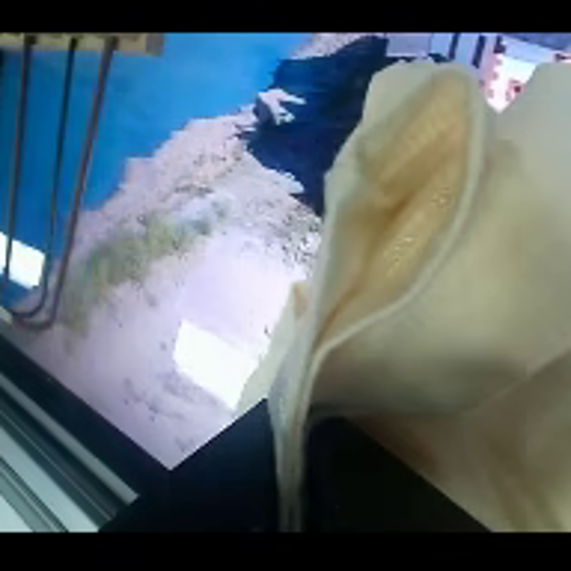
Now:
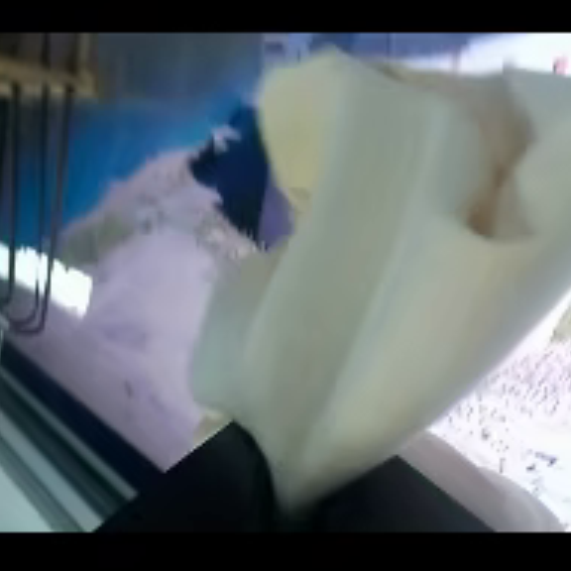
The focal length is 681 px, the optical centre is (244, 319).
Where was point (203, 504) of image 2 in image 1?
on the gripper
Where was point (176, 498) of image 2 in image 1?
on the gripper
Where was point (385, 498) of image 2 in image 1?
on the gripper
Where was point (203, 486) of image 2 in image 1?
on the gripper
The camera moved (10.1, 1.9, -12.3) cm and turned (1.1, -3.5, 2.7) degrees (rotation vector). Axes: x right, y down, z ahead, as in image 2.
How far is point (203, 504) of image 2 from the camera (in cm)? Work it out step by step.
In image 1: it moves with the camera, so can't triangulate
Estimated depth ≈ 10.7 cm
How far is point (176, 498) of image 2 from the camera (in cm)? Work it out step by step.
In image 1: it moves with the camera, so can't triangulate
Estimated depth ≈ 11.0 cm
